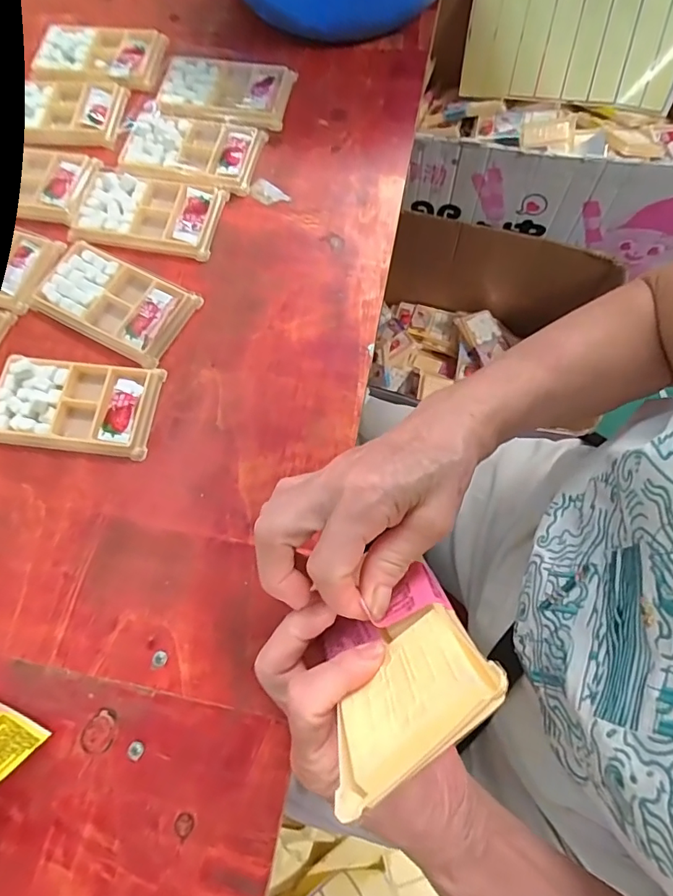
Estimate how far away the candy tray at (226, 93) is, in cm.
50.4
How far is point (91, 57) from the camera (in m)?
0.522
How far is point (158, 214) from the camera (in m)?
0.454
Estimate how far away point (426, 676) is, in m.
0.206
